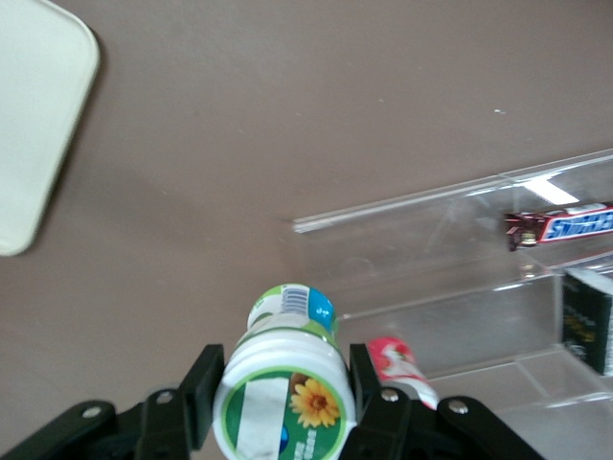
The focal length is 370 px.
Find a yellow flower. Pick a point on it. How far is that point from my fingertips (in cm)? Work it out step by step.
Where the fingertips would meet: at (287, 357), depth ≈ 15.5 cm
Yellow flower: at (316, 406), depth ≈ 13.2 cm
Forward = object depth - fingertip depth = 13.2 - 15.5 = -2.3 cm
Right of the fingertips ≈ 1.2 cm
Down from the fingertips ≈ 1.0 cm
Straight-line distance = √(forward² + right² + down²) = √((-2.3)² + 1.2² + 1.0²) = 2.8 cm
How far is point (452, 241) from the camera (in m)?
0.415
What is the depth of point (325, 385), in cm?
13.1
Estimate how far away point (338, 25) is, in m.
0.362
